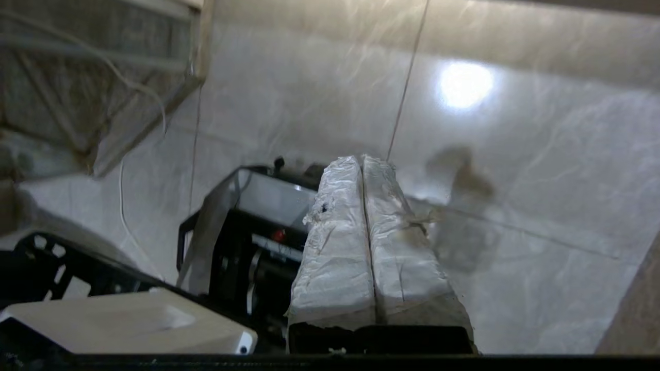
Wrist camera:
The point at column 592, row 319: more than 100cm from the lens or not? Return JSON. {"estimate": false}
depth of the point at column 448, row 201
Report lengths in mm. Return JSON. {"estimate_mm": 779}
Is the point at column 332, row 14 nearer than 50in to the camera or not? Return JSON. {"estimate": true}
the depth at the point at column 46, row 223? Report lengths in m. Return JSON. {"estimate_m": 1.400}
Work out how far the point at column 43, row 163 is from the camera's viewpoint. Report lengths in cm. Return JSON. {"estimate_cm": 129.2}
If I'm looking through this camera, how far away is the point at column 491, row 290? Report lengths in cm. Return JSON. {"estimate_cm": 79.0}
